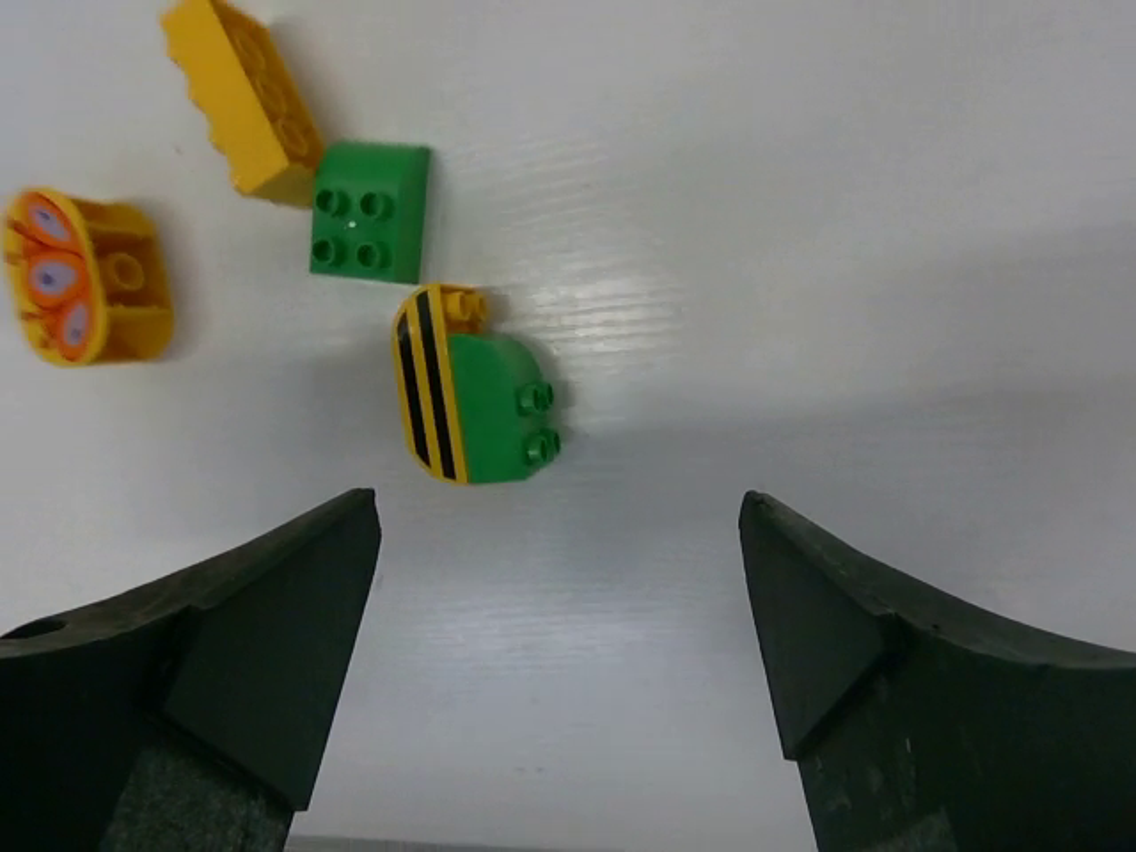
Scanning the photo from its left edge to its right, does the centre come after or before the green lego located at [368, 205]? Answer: After
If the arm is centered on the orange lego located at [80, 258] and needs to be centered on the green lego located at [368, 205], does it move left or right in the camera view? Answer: Right
